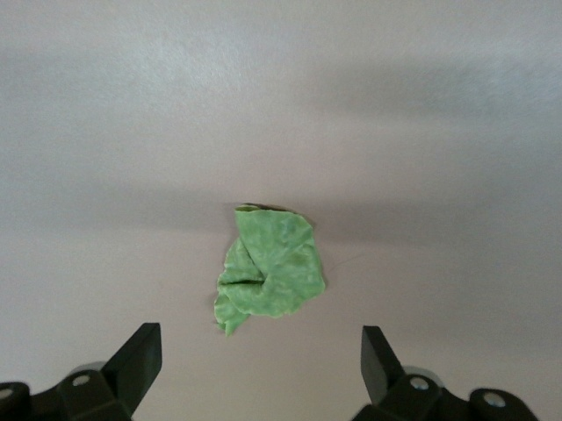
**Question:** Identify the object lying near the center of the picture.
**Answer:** It is a crumpled piece of mottled green cloth or similar soft material.

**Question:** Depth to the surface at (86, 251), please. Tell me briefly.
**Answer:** The depth of the surface at (86, 251) is 29.9 centimetres.

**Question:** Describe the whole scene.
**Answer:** A crumpled, mottled green item lies by itself on a smooth, pale grayish surface with soft shadows and reflections. Two black gripper fingers reach in from the bottom left and bottom right corners.

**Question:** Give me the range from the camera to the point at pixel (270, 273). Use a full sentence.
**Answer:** From where the picture was taken, the point at pixel (270, 273) is about 28.4 centimetres away.

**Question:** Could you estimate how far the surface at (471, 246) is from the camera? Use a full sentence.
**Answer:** The range from the camera to the surface at (471, 246) is 26.8 centimetres.

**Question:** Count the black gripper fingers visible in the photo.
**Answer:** There are two black gripper fingers.

